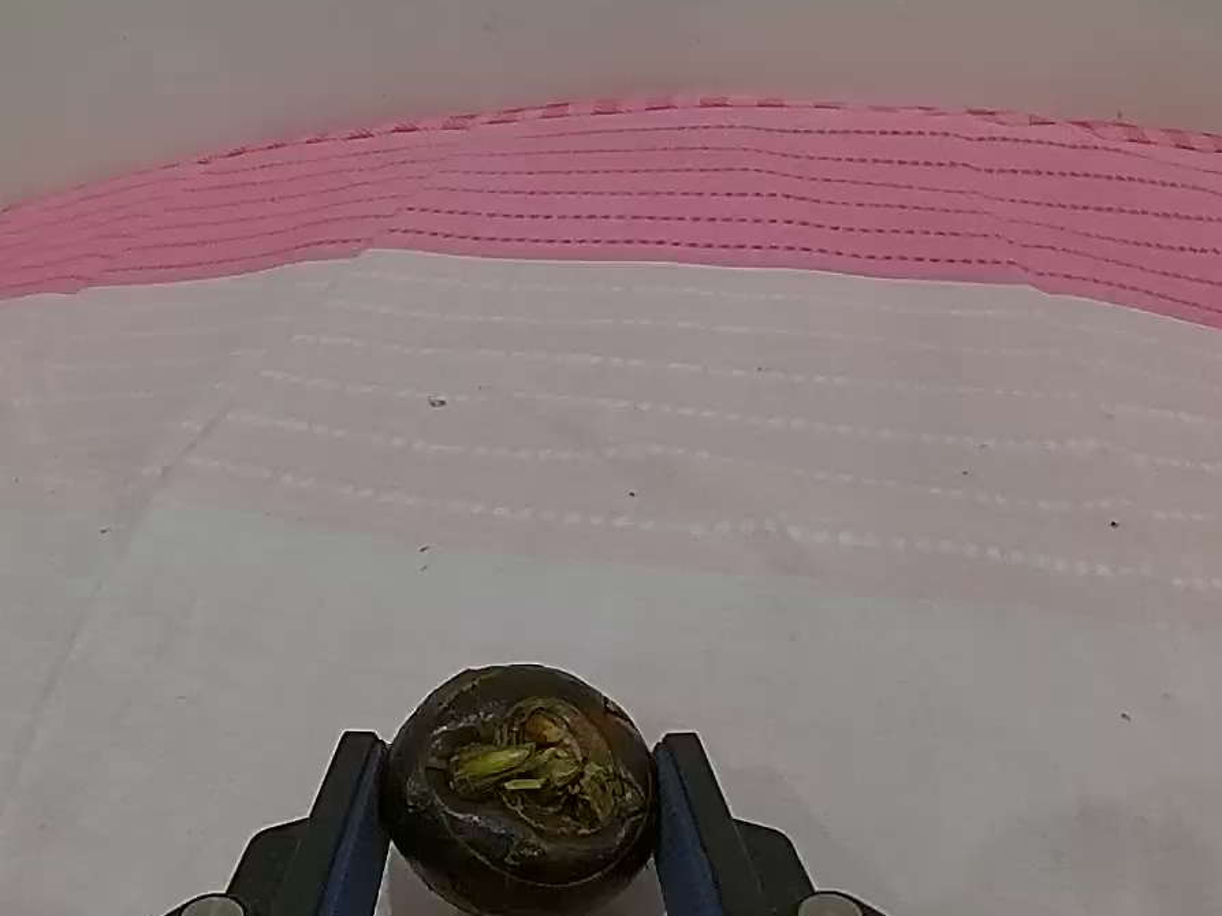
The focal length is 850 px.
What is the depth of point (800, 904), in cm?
7.8
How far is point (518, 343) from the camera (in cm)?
23.5
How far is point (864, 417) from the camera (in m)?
0.19
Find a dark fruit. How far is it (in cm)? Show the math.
Location: (518, 805)
Edges: (386, 792), (654, 792)
Span in pixels = 654 - 386 = 268 px
Actual span ≈ 3.5 cm
Distance = focal length × actual span / span in pixels = 850 × 3.5 / 268 = 11.1 cm
